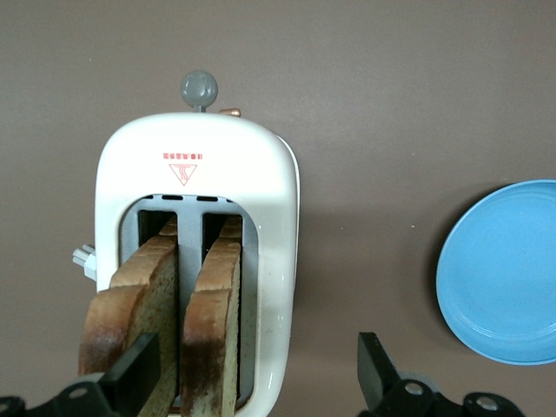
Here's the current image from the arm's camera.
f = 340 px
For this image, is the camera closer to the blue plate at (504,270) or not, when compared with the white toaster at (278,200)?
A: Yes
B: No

B: No

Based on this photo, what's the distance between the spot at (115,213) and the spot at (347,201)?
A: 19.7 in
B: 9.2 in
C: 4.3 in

B: 9.2 in

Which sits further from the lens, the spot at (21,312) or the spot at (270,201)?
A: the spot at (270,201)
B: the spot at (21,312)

B: the spot at (21,312)

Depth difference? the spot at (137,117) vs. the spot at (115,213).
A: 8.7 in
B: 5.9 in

B: 5.9 in

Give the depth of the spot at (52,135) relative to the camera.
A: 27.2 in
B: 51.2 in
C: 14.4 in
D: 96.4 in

C: 14.4 in

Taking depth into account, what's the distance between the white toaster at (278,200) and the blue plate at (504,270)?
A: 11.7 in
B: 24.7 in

A: 11.7 in

